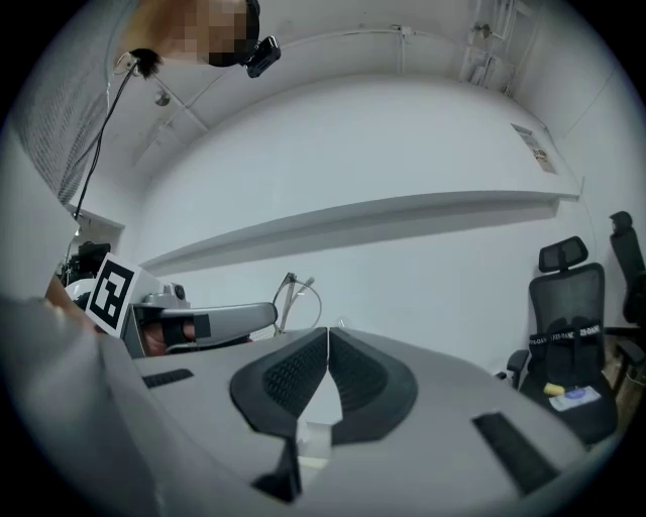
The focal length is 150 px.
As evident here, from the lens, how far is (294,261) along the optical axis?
0.848m

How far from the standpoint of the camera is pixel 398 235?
75.5cm

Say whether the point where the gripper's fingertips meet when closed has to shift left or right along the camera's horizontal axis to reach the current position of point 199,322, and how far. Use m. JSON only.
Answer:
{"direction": "left", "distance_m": 0.103}

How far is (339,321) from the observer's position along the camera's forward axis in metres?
0.720

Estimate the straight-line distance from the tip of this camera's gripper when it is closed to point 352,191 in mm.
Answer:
694

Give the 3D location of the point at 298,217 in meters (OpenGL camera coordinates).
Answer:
(-0.150, 0.194, -0.752)

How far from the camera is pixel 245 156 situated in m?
0.912

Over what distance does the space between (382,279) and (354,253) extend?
0.189 m

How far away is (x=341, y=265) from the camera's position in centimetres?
78.8

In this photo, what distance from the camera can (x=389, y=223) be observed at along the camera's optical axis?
776 millimetres

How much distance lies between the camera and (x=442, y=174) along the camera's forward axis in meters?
0.615

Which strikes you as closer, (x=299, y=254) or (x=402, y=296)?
(x=402, y=296)

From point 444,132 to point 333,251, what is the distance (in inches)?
41.33

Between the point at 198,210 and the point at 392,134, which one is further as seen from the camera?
the point at 198,210

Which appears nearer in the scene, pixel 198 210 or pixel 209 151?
pixel 198 210

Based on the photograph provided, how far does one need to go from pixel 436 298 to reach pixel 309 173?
0.930 metres

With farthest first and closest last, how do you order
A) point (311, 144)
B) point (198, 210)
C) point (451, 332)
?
point (198, 210)
point (311, 144)
point (451, 332)

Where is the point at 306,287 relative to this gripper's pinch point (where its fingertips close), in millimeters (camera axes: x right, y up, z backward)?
(-109, -117, -699)

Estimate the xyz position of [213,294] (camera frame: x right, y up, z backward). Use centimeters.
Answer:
(-83.5, -28.2, -94.2)

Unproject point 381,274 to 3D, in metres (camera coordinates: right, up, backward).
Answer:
(0.268, -0.092, -0.738)

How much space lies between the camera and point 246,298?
87.5cm

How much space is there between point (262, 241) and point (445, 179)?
109.5cm

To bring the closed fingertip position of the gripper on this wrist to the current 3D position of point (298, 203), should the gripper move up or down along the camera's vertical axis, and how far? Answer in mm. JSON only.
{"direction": "up", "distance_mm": 316}

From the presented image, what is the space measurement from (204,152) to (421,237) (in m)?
2.006

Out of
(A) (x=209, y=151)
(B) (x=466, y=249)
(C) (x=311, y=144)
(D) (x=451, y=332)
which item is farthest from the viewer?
(A) (x=209, y=151)

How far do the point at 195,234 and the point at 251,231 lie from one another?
0.491 m

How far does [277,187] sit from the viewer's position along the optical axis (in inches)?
30.78
